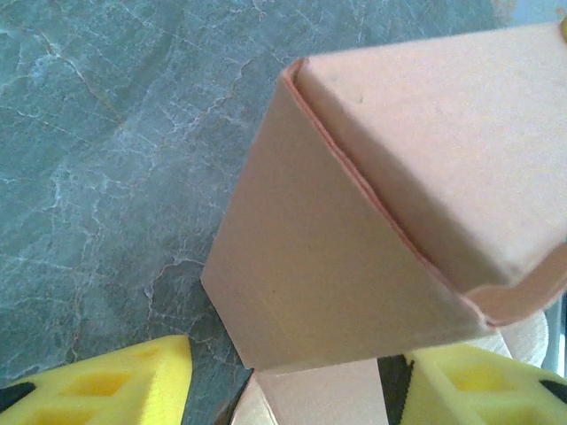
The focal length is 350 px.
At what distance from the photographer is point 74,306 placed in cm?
10.7

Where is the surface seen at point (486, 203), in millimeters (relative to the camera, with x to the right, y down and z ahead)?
(23, -1, 38)

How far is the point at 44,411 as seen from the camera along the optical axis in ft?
0.18

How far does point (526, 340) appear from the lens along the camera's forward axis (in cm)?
24.3

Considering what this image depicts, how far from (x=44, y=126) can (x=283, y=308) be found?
102 millimetres

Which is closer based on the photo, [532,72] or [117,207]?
[532,72]

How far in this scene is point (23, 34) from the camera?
12.0 centimetres

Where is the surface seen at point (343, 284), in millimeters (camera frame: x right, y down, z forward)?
(10, 11, 54)

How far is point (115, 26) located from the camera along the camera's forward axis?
0.14 m

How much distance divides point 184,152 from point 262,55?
7.7cm

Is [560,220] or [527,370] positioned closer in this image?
[560,220]

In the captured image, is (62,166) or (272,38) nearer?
(62,166)

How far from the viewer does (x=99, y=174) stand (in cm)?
12.1

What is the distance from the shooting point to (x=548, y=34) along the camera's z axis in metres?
0.08

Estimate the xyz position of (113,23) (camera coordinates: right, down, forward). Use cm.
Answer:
(-6.7, -7.7, 14.0)

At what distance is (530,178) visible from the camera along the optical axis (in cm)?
4.3

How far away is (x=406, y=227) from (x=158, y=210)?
4.26 inches

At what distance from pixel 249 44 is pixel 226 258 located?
0.13 metres

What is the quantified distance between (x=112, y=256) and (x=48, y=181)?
31 mm

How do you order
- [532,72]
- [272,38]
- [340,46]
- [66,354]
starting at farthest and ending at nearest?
[340,46] → [272,38] → [66,354] → [532,72]

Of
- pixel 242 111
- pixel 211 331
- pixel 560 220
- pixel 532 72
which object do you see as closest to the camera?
pixel 560 220

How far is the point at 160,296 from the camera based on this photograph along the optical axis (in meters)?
0.12

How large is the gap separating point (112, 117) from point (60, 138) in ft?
0.07
